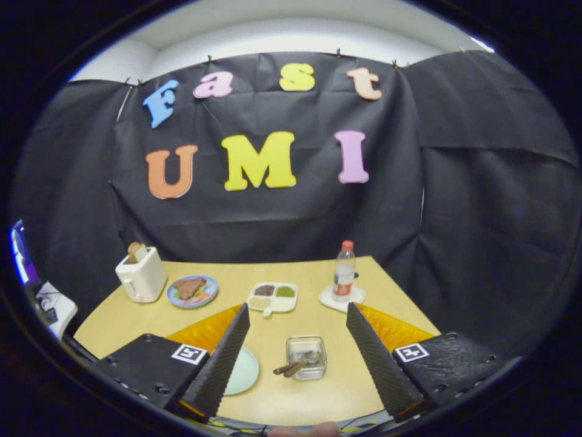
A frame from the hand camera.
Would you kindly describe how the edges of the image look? The edges are dark and curved, as is typical of a fisheye lens.
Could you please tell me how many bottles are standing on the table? There is one bottle on the table.
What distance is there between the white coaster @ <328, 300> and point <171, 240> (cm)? About 85.9 cm apart.
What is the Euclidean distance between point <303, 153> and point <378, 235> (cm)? Around 61.7 cm.
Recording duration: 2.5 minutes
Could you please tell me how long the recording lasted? 2.5 minutes
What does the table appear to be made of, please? The table appears to be made of light-coloured wood.
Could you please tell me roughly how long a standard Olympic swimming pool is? 50 metres
